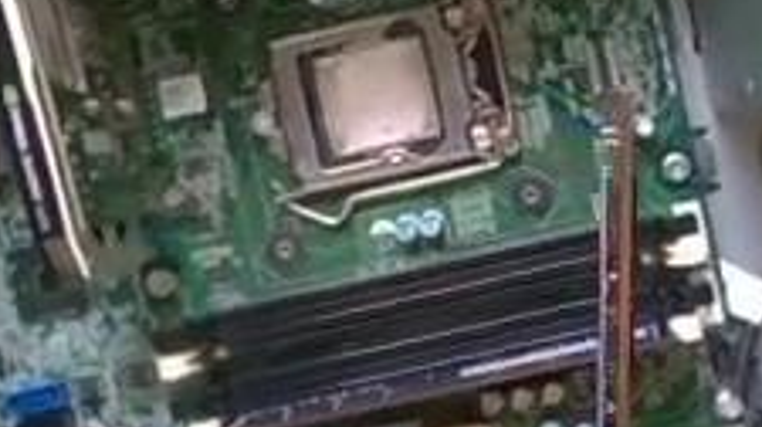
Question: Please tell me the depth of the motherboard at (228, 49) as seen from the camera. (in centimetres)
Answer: 40 centimetres.

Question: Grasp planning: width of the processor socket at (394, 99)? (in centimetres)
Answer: 7 centimetres.

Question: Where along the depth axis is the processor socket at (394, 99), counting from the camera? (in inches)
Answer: 15 inches.

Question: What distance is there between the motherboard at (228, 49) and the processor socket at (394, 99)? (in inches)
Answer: 2 inches.

